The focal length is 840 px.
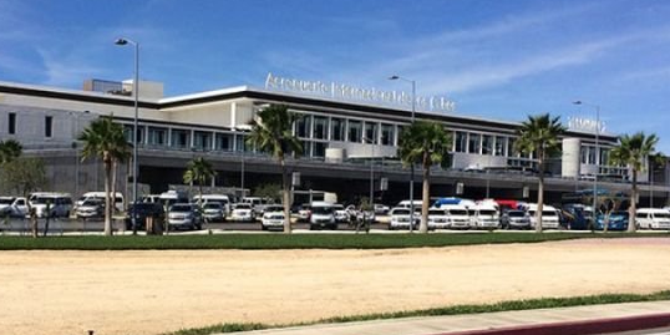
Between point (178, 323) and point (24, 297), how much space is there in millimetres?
4325

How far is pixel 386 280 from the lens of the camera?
20.6 metres

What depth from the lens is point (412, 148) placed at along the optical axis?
2418 inches

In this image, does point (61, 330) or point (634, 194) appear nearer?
point (61, 330)

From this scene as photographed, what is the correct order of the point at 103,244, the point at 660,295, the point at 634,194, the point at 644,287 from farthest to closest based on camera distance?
1. the point at 634,194
2. the point at 103,244
3. the point at 644,287
4. the point at 660,295

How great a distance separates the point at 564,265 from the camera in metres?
27.9

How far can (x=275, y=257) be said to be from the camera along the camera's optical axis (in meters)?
28.8

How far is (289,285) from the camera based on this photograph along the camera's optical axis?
60.8ft

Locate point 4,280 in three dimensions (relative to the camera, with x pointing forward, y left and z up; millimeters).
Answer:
(17996, 7206, -2466)

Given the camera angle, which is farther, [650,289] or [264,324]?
[650,289]

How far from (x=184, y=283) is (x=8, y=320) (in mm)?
6725

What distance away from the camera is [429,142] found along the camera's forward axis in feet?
200

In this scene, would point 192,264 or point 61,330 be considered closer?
point 61,330

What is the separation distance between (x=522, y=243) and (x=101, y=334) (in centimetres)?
3234

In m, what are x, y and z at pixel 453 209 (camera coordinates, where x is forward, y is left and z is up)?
(68.46, -9.61, -3.44)

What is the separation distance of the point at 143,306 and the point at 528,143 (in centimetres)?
5584

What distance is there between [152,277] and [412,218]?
4294cm

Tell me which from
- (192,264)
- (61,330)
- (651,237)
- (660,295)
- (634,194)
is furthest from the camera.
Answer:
(634,194)

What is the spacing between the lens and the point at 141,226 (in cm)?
4844

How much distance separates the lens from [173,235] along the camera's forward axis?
3734 centimetres

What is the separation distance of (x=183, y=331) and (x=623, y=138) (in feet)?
236

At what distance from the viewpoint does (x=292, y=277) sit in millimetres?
20914

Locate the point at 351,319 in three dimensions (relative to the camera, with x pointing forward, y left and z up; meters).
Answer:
(12.56, -0.25, -2.28)
